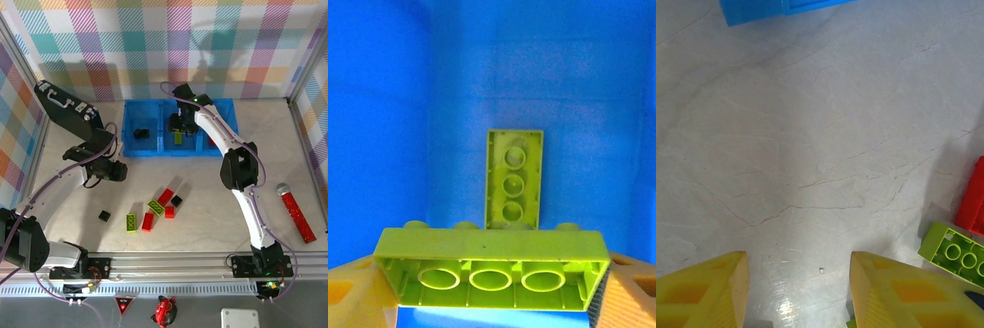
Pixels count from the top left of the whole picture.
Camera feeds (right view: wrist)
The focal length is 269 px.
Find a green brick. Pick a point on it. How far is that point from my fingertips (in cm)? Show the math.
Where the fingertips would meet: pixel (799, 266), depth ~ 9.3 cm
Green brick: pixel (965, 249), depth ~ 21.6 cm
Ahead = object depth - fingertip depth = 21.6 - 9.3 = 12.3 cm
Right of the fingertips ~ 13.7 cm
Down from the fingertips ~ 3.3 cm
Distance = sqrt(ahead**2 + right**2 + down**2) = sqrt(12.3**2 + 13.7**2 + 3.3**2) = 18.7 cm
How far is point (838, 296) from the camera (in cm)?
22.7
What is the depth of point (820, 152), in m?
0.220
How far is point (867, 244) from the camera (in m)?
0.227
